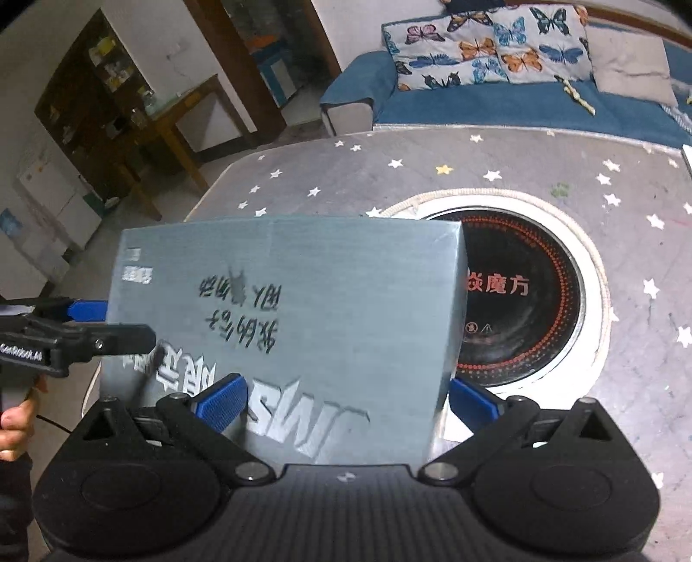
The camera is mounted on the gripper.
Operator: What is the depth value of the spot at (266,354)?
Robot: 137 millimeters.
Operator: Could you estimate how far the box near (303,311) is from the camera?
Robot: 134 millimeters.
Operator: depth of the round black cooktop near (519,303)
Robot: 291 millimeters.
Operator: What's the difference between how far the spot at (70,282) is and how far the spot at (539,526) is from the camera?
Robot: 2651 millimeters.
Operator: Can you tell how far the spot at (522,161) is from the camera?
Robot: 398 millimeters.
